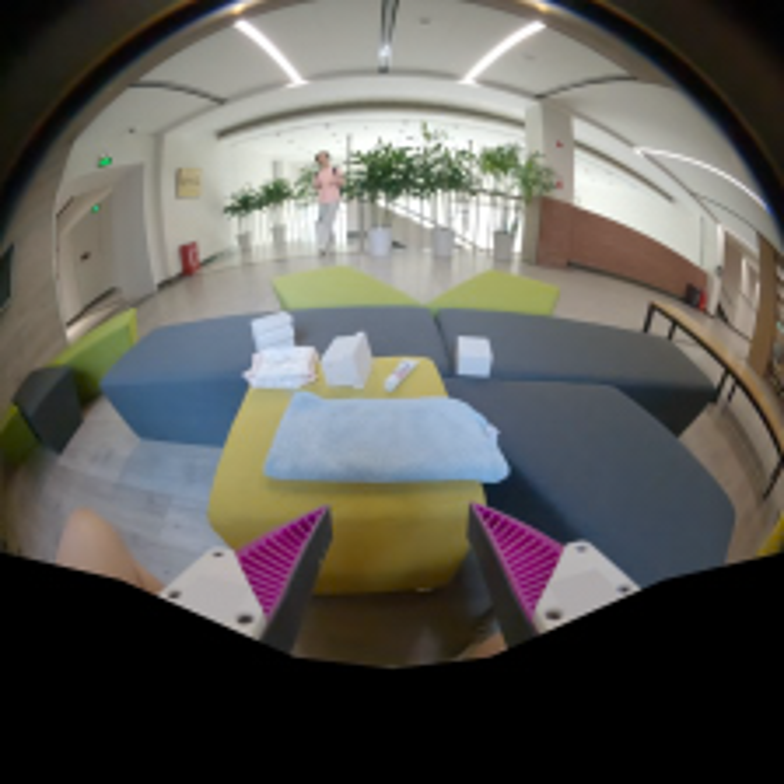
Next: overall length of the light blue towel @ <386, 442>. [centimetres]
Answer: 35.6 cm
ok so the small white block @ <474, 355> and the yellow block-shaped table @ <351, 526>, which one is further away from the camera in this shot
Answer: The small white block
What distance is there between the small white block @ <474, 355> and the light blue towel @ <386, 442> (centimetres)?
Answer: 36.7 cm
